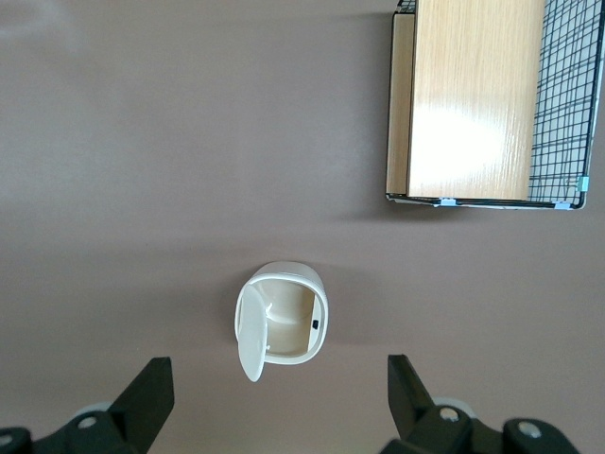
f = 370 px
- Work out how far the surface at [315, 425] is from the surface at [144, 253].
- 45.1 cm
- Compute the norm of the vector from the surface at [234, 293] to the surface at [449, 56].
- 50.0 cm
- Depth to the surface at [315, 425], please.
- 68.4 cm
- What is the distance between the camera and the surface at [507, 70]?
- 45.7 cm
